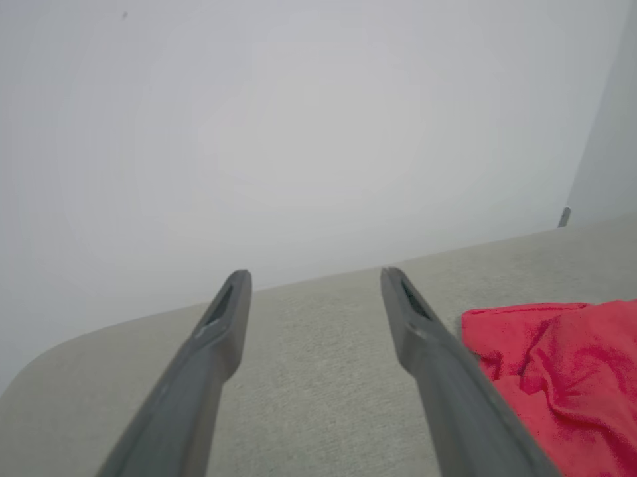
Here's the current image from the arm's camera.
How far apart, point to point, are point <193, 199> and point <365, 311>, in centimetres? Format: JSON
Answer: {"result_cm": 30.5}
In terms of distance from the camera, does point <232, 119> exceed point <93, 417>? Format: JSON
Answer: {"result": true}
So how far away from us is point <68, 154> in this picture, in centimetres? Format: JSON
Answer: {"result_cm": 41.8}
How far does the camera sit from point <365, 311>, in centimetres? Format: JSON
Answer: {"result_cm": 38.2}
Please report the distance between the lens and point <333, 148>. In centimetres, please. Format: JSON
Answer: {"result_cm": 50.4}
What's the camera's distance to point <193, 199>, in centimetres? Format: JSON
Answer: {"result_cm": 49.1}
